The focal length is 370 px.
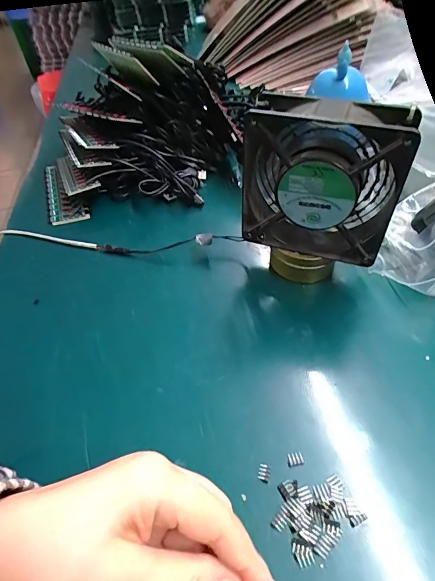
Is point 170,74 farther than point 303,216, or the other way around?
point 170,74

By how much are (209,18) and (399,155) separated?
105.2cm

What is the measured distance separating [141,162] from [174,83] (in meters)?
0.107

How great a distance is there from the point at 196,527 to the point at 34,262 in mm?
312

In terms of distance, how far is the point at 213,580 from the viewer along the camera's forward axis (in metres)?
0.167

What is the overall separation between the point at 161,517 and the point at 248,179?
25.2 centimetres

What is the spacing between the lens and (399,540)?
213 mm

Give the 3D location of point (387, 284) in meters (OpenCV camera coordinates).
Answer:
(0.162, -0.005, 0.352)

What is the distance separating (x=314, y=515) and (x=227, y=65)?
2.476 ft

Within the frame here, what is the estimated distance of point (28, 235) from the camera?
410mm

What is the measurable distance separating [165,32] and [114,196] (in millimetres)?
694

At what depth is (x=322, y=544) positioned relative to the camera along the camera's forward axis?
0.211 m

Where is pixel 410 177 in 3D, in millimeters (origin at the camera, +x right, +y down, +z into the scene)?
(211, -124, 404)

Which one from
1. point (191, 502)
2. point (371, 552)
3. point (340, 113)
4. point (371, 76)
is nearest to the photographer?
point (191, 502)

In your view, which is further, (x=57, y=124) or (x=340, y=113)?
(x=57, y=124)

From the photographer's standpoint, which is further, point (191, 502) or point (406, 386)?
point (406, 386)

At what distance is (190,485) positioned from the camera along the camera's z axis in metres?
0.176

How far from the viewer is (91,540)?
0.146 m

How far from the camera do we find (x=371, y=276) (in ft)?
1.168

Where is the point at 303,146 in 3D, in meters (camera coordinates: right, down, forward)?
(0.068, -0.114, 0.293)

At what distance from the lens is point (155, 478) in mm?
169

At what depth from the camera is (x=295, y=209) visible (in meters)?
0.307

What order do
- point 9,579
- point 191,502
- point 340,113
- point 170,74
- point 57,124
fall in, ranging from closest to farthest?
point 9,579, point 191,502, point 340,113, point 170,74, point 57,124
